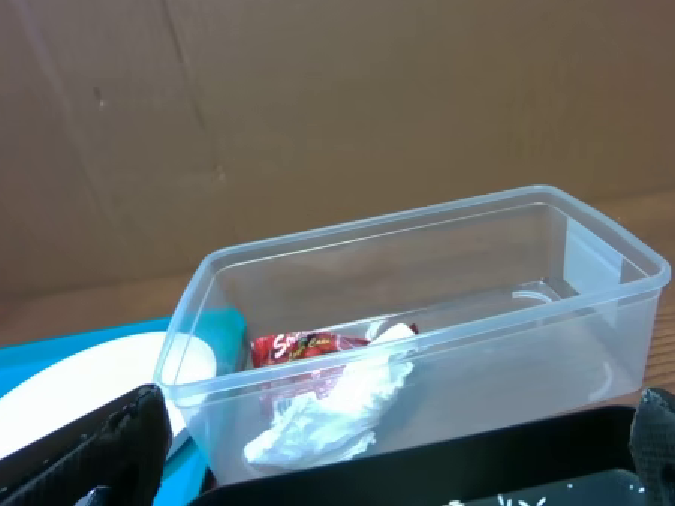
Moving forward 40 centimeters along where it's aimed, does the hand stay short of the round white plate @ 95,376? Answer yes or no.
No.
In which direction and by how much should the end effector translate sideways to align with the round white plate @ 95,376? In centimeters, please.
26.7 centimeters to the left or so.
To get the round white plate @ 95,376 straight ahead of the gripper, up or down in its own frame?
Move down.
